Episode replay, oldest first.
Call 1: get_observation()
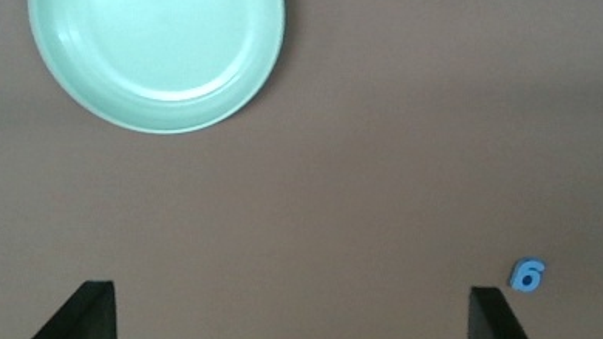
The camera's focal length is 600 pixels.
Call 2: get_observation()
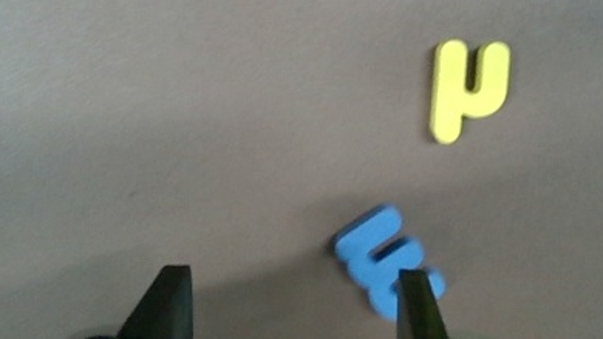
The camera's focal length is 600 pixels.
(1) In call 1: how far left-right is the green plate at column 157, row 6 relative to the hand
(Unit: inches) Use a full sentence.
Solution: Compared with the fingertips, the green plate at column 157, row 6 sits off to the side by 5.2 inches left.
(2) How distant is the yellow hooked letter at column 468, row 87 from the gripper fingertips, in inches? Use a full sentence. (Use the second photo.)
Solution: The distance separating the yellow hooked letter at column 468, row 87 from the fingertips is 3.7 inches.
